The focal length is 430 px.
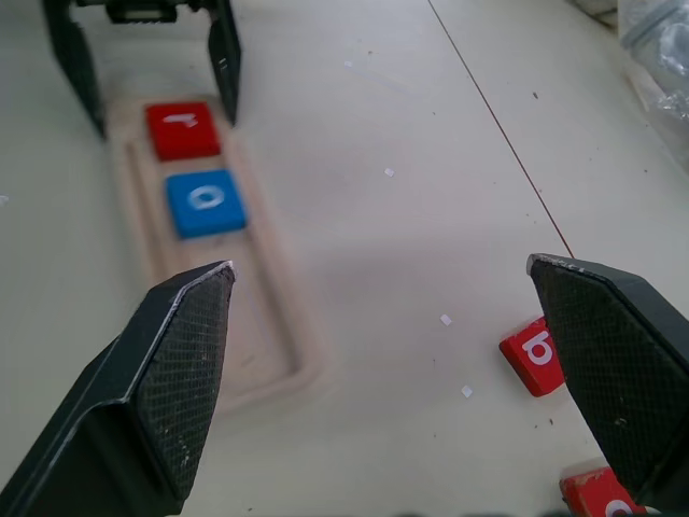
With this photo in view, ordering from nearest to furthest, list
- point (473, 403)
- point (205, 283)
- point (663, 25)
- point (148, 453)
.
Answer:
1. point (148, 453)
2. point (205, 283)
3. point (473, 403)
4. point (663, 25)

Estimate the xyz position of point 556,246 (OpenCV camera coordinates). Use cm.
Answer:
(12.2, -0.7, 23.9)

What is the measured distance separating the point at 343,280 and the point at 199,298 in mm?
123

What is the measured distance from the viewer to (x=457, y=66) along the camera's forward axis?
1.000 ft

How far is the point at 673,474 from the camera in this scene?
63 mm

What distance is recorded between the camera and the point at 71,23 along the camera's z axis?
0.20m

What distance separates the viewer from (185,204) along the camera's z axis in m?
0.20

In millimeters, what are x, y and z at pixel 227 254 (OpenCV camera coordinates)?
(-51, -1, 192)

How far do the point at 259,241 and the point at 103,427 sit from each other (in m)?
0.15

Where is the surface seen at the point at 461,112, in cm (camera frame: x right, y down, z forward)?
(8.0, -9.6, 28.0)

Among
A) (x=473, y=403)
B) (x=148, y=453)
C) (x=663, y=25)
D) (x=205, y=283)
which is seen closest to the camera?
(x=148, y=453)

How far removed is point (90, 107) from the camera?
20.6 cm

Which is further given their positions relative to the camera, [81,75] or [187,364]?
[81,75]

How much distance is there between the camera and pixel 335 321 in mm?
187

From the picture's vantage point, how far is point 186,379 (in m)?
0.07

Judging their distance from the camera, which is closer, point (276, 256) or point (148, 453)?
point (148, 453)

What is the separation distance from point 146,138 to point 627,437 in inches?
8.86

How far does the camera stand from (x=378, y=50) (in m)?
0.29

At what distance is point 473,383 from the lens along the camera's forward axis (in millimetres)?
188

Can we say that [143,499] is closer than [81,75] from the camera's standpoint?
Yes

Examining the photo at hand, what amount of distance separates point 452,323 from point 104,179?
177mm

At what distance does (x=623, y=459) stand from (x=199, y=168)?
0.660 feet

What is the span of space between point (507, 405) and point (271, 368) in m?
0.10
